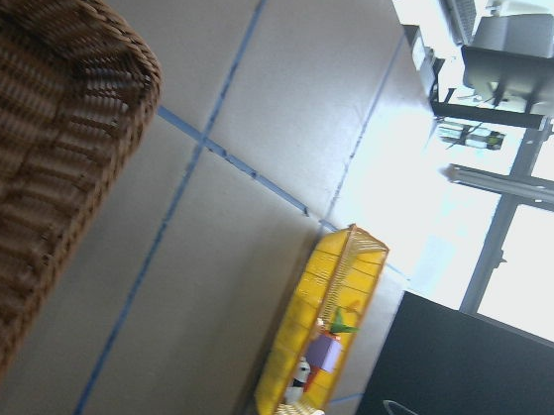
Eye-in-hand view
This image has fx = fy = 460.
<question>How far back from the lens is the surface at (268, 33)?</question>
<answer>56.8 centimeters.</answer>
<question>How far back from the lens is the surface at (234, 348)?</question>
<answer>72.2 centimeters.</answer>
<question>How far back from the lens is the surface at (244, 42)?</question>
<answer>53.7 centimeters.</answer>
